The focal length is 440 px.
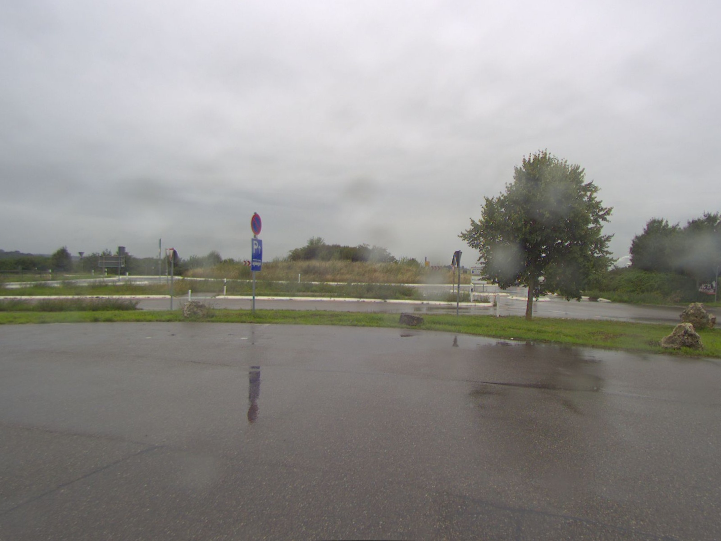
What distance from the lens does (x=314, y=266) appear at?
1942 inches

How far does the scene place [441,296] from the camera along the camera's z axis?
28829 mm

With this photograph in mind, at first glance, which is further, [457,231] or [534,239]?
[457,231]

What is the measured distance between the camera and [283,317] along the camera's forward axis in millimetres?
11858

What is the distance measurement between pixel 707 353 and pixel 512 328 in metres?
3.87

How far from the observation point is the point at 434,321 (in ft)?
38.4

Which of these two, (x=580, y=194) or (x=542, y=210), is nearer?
(x=542, y=210)

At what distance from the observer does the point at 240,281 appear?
1381 inches

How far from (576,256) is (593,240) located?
5.36 feet

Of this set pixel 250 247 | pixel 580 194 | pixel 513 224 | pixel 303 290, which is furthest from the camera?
pixel 303 290

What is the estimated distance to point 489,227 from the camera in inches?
597

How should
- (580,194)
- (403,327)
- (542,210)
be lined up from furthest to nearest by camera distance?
(580,194)
(542,210)
(403,327)

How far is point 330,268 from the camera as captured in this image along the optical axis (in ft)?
166

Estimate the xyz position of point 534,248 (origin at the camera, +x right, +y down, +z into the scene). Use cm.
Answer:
(575, -70, 1460)

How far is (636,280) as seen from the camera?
1459 inches

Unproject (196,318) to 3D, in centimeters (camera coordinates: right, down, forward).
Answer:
(-414, 118, 1128)

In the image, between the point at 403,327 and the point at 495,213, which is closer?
the point at 403,327

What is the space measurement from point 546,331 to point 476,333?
170cm

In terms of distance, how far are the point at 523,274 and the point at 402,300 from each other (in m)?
12.9

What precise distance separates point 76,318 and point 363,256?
56.2 meters

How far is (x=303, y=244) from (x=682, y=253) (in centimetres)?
4641

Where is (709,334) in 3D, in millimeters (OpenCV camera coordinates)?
(10072, 1766, 12638)

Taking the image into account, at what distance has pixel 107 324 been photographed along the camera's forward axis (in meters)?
10.1
